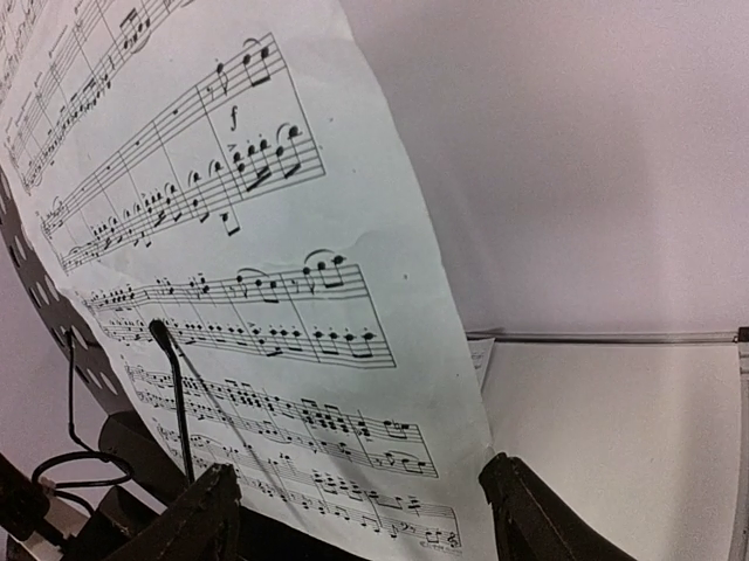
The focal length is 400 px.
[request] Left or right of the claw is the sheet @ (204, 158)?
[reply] left
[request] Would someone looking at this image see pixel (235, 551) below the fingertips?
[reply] yes
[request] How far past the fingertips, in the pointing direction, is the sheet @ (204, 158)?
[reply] 27 millimeters
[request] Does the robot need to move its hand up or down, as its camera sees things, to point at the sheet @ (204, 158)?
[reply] up
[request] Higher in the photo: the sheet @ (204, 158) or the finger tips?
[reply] the sheet @ (204, 158)
